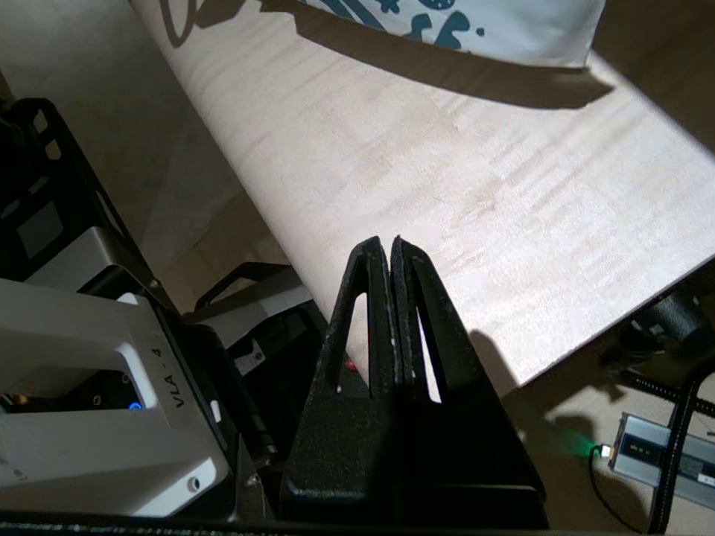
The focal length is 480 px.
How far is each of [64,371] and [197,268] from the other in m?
0.93

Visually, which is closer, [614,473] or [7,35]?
[614,473]

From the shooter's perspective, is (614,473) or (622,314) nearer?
(622,314)

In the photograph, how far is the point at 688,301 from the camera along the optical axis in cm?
24.4

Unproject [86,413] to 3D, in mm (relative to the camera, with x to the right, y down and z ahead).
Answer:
(-178, 96, 311)

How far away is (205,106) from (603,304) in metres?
0.30

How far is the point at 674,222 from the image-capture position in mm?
227

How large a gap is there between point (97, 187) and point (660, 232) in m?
0.54

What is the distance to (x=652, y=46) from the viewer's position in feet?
0.81

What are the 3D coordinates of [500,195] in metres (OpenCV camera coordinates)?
(0.076, -0.039, 0.259)

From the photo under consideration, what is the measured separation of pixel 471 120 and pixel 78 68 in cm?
192.3

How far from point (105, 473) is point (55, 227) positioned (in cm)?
32.3

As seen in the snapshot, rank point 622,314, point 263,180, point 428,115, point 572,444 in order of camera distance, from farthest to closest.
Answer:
point 572,444
point 263,180
point 428,115
point 622,314

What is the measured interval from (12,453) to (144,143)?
1443 mm

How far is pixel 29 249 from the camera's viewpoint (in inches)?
20.36

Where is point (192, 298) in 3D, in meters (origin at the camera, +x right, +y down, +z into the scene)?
(-0.452, 0.084, 1.306)

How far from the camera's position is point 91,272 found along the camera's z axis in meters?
0.47

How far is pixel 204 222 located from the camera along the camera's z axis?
135.1 cm

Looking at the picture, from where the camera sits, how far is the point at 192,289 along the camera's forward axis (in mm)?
1315

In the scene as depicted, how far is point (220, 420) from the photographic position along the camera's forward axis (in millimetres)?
427

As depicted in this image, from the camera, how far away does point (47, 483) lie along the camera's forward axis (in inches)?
10.14

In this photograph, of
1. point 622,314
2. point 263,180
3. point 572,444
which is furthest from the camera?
point 572,444

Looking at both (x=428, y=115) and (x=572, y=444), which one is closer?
(x=428, y=115)
